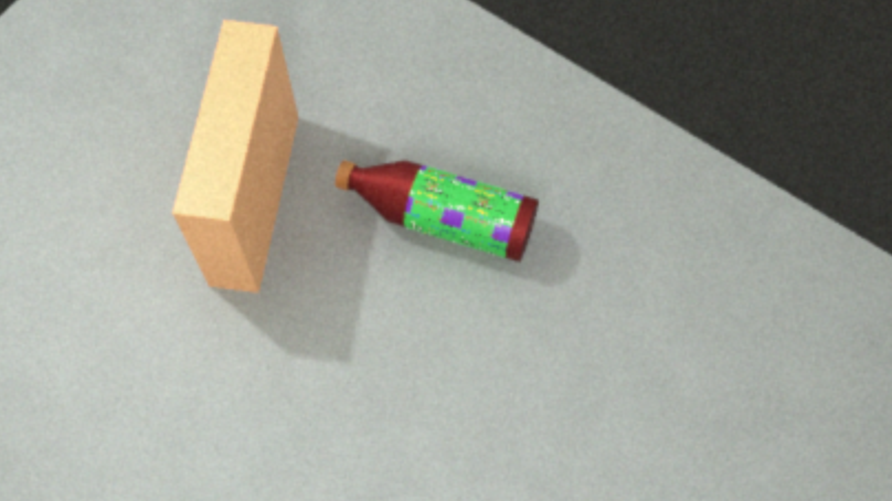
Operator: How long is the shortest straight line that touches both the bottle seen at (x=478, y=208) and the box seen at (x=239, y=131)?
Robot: 61 mm
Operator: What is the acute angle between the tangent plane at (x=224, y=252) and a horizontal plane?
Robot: 90°
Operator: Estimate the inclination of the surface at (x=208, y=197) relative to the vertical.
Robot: 90°
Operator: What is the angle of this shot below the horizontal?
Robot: 65°
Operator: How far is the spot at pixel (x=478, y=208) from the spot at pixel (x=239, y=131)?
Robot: 245 mm
